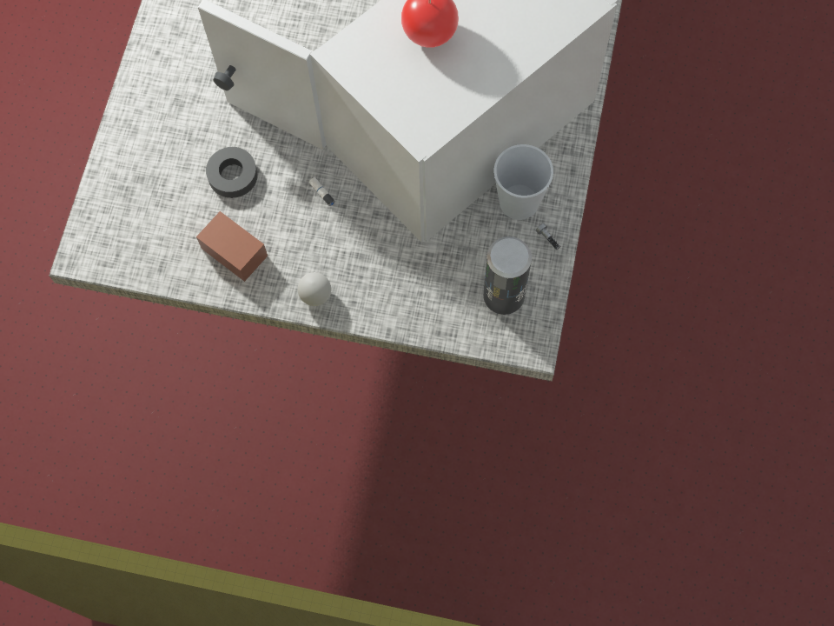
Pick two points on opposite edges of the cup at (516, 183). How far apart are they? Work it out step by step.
Actual size: about 9.2 cm
Endpoints: (503, 211), (535, 147)
Apparent size = sqrt((535 - 503)^2 + (211 - 147)^2) = 72 px
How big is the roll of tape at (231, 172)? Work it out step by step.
Actual size: about 7.1 cm
Endpoints: (224, 147), (238, 197)
Apparent size = sqrt((238 - 224)^2 + (197 - 147)^2) = 52 px
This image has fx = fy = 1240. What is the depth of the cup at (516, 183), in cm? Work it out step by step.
Distance from the camera = focal length * actual size / apparent size = 1240 * 9.2 / 72 = 158.4 cm
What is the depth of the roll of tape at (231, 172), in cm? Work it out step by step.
Distance from the camera = focal length * actual size / apparent size = 1240 * 7.1 / 52 = 169.3 cm
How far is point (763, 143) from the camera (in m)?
2.41
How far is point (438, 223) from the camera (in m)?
1.60
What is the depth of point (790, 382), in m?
2.24
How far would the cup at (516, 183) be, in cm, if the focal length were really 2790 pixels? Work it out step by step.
Distance from the camera = focal length * actual size / apparent size = 2790 * 9.2 / 72 = 356.5 cm
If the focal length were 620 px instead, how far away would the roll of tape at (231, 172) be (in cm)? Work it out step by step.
Distance from the camera = focal length * actual size / apparent size = 620 * 7.1 / 52 = 84.7 cm
